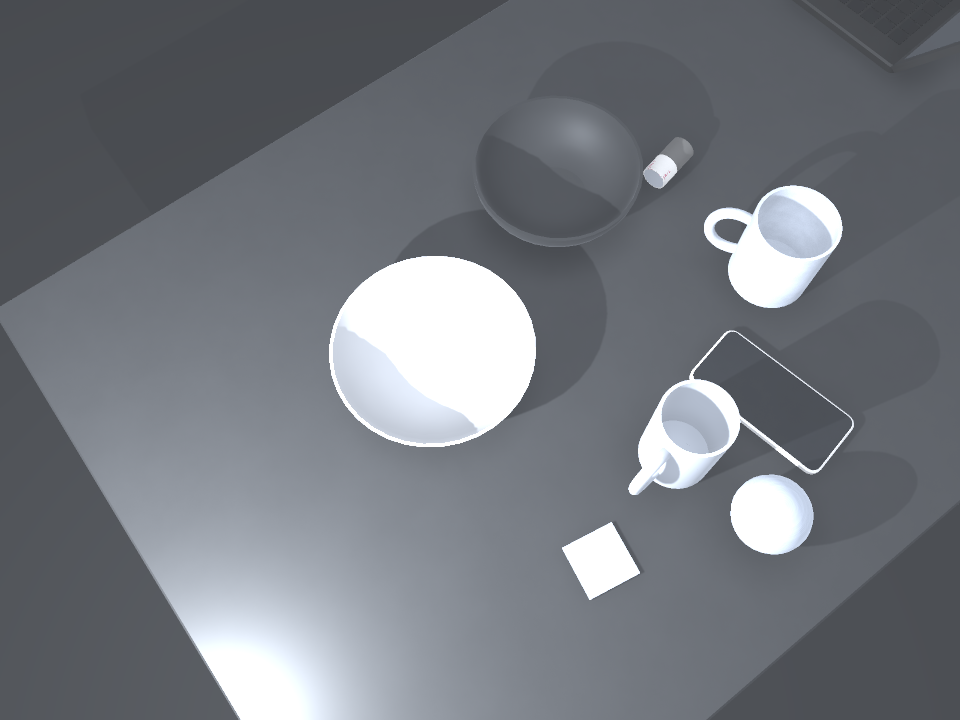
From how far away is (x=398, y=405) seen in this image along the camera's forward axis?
32.54 inches

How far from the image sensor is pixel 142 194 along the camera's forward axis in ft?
5.96

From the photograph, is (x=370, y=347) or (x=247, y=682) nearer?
(x=247, y=682)

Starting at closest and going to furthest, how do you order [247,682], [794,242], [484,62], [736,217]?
[247,682] < [736,217] < [794,242] < [484,62]

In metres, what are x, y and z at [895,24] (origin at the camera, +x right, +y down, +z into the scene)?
(0.452, -0.365, 0.974)

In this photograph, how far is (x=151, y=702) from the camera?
1457 mm

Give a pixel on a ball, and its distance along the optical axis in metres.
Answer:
(771,514), 0.726 metres

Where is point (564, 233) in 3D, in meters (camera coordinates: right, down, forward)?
(0.084, -0.126, 0.890)

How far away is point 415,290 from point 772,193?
0.34m

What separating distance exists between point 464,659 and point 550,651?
0.07 m

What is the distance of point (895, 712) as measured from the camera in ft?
4.71

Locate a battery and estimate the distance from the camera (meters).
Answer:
(668, 162), 0.898 meters

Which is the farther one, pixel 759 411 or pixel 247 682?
pixel 759 411

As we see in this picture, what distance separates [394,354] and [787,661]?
0.99 m

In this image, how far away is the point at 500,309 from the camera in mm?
831

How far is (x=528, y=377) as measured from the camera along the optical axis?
780mm

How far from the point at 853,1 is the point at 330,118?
588 mm

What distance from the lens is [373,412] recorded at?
80.1 cm

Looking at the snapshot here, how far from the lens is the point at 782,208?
835 millimetres
